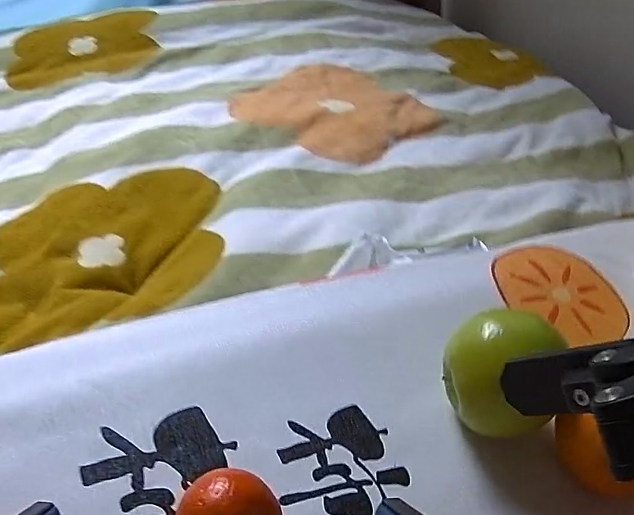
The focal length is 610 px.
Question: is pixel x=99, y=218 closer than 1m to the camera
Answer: Yep.

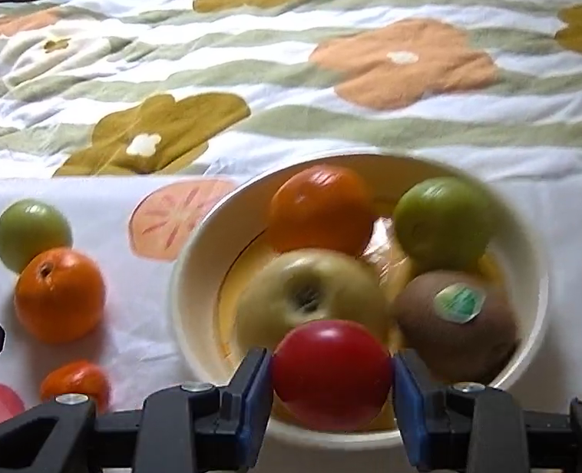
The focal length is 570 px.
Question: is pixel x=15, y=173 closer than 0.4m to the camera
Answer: Nope.

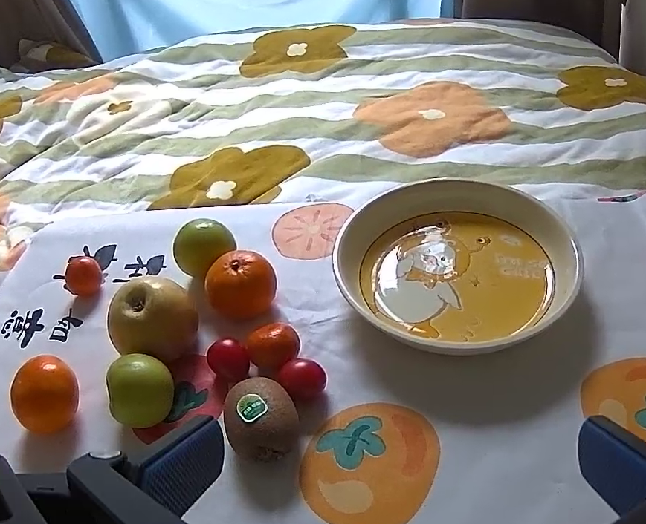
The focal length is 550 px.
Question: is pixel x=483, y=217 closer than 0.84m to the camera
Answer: Yep.

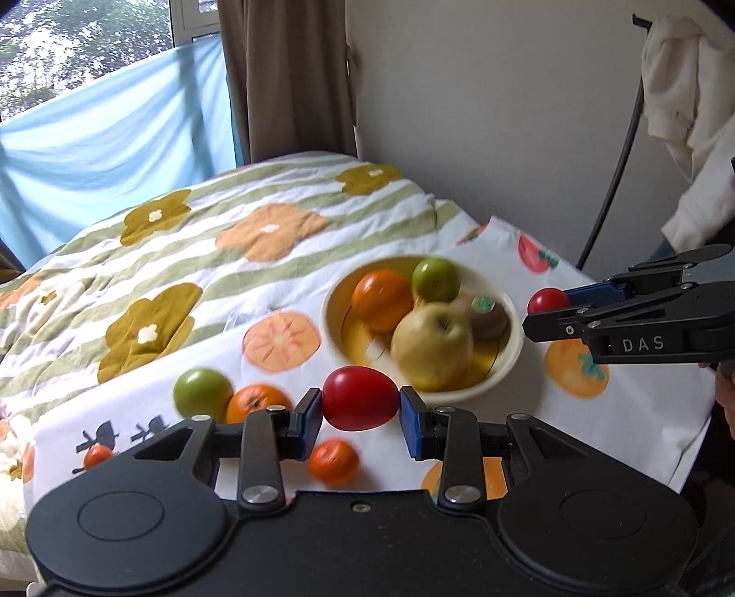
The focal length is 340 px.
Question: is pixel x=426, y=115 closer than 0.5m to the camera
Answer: Nope.

